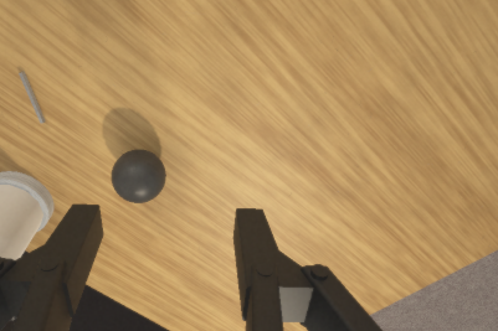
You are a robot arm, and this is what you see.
how much further forward from the jaw tips to the driver bit
Report lengths in metres. Digits only.
0.25

By how much should the gripper move forward to bring its tips level with the ball (metres)? Digits only.
0.20

Along the viewing direction, how far away is pixel (342, 31) (metres)? Digits only.
0.33

Alignment to pixel (342, 31), two components please: lateral and vertical. Report lengths in metres.
right: 0.15; up: 0.02

How far do I need to slide sideways to line up with the ball (metres)?
left: 0.05

So is the driver bit left of the fingers, or right of them?
left

How far is it from the fingertips to pixel (93, 66) (metres)? Digits only.
0.28

